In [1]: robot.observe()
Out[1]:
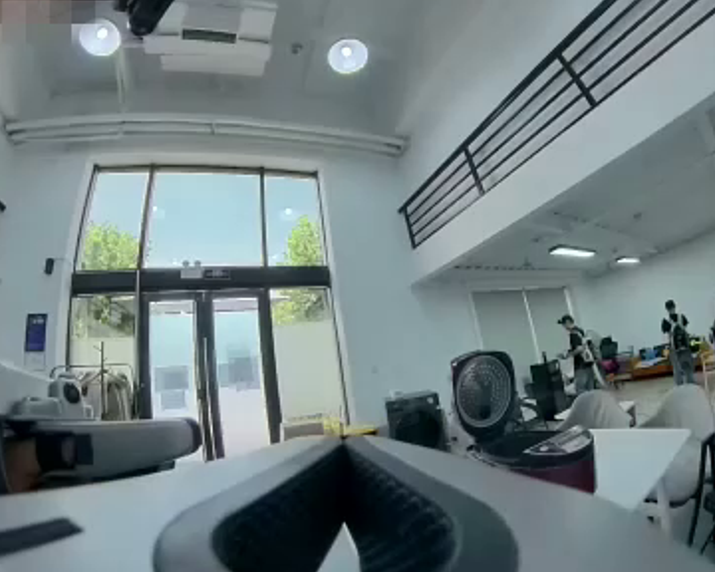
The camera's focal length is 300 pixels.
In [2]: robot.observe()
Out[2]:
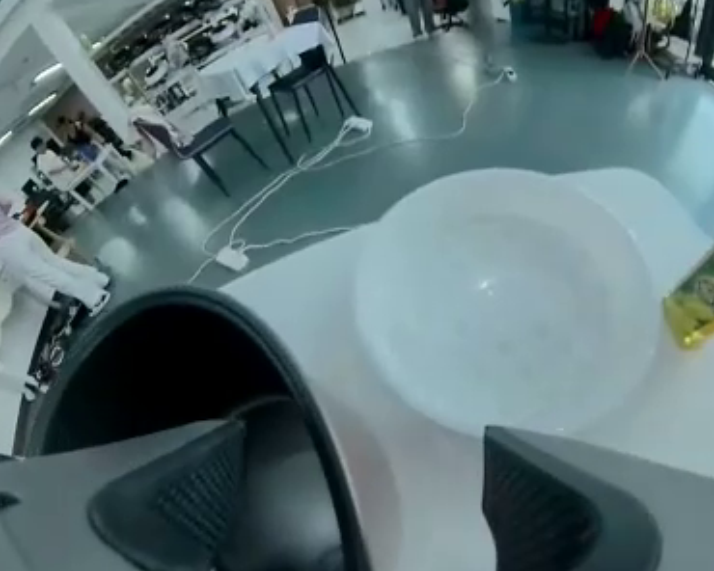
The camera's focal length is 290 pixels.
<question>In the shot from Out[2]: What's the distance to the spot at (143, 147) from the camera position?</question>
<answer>5.0 ft</answer>
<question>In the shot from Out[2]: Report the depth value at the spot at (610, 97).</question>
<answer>4.7 ft</answer>
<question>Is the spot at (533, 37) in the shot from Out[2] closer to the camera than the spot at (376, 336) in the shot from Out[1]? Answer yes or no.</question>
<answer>yes</answer>
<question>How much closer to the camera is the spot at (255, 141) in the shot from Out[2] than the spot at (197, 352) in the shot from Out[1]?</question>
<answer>3.8 ft</answer>
